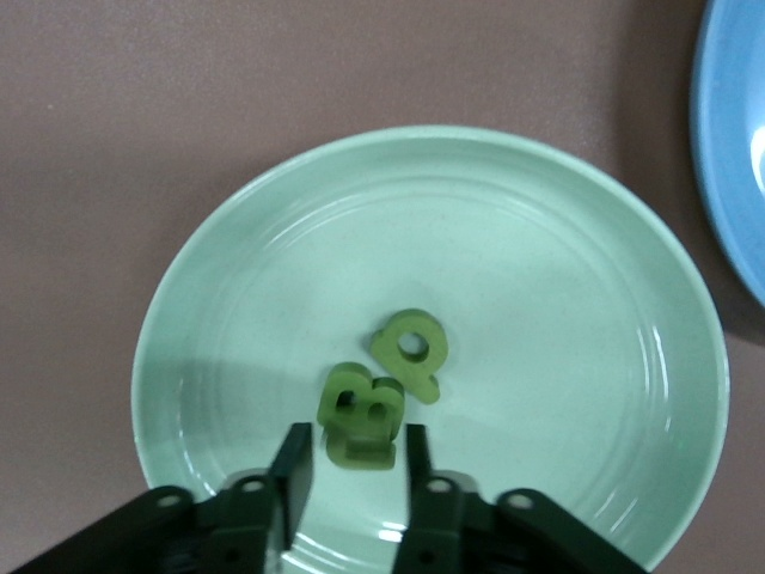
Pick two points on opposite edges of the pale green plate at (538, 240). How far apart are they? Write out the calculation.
Real size ~ 18.7 cm
Edges: (136, 353), (725, 345)
Size in the image = sqrt((725 - 136)**2 + (353 - 345)**2) = 589 px
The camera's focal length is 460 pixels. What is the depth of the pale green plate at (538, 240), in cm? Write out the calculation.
Depth = focal length * real size / size in the image = 460 * 18.7 / 589 = 14.6 cm
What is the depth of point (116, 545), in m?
0.093
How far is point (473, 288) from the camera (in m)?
0.164
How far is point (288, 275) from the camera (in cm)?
16.2
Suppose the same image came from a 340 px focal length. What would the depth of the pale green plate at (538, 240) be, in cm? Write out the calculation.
Depth = focal length * real size / size in the image = 340 * 18.7 / 589 = 10.8 cm
